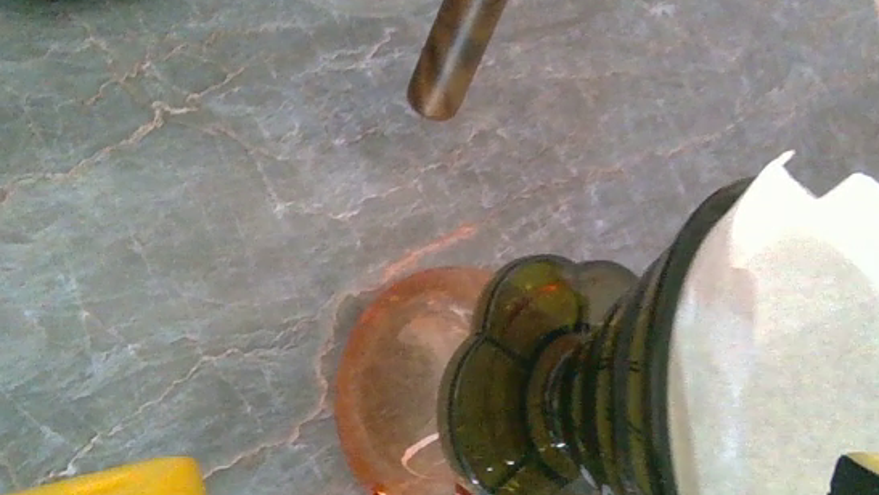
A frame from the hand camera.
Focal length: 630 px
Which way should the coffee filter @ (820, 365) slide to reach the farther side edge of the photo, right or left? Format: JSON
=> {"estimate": "left"}
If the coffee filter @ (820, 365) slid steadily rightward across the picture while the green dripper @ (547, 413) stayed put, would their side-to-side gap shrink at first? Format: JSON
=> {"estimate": "no"}
